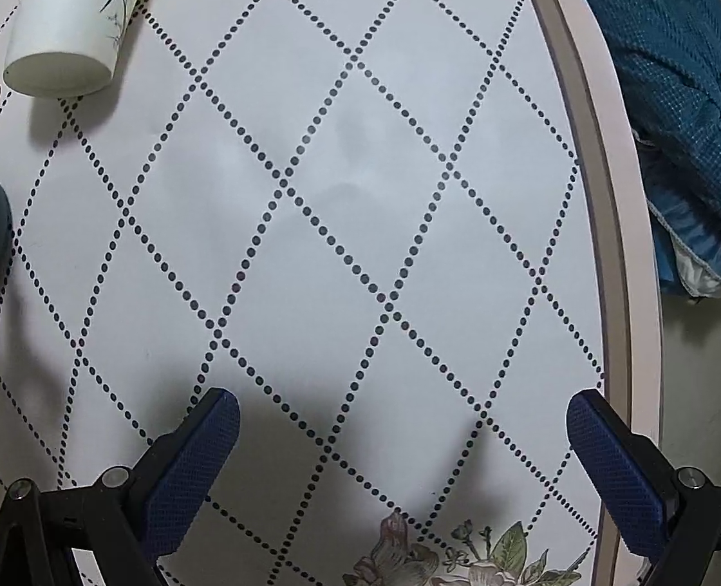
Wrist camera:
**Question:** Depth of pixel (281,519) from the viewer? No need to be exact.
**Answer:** 15 cm

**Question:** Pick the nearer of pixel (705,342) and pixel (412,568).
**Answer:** pixel (412,568)

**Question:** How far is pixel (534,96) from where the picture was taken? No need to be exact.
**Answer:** 16 cm

